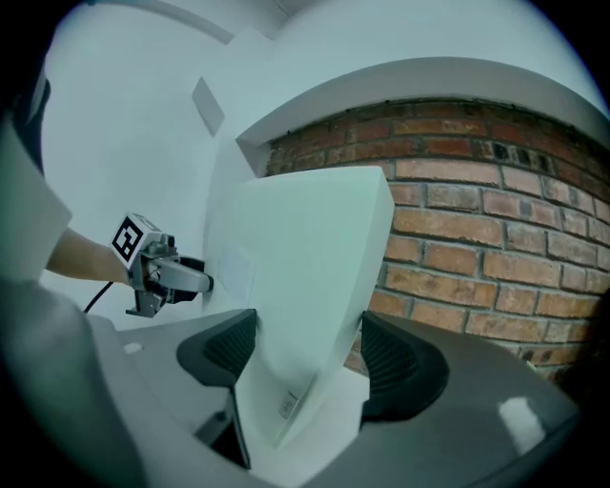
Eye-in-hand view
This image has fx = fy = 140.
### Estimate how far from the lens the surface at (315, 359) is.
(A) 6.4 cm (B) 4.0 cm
(A) 6.4 cm

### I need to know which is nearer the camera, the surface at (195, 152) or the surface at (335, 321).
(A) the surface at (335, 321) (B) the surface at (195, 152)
(A) the surface at (335, 321)

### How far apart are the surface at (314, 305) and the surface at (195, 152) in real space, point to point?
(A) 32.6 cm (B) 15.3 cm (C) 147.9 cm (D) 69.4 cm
(D) 69.4 cm

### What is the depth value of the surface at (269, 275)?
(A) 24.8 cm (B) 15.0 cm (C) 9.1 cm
(C) 9.1 cm

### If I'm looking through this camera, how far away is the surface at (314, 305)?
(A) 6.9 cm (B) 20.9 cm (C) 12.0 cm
(A) 6.9 cm

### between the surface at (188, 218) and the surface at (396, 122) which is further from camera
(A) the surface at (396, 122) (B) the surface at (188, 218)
(B) the surface at (188, 218)

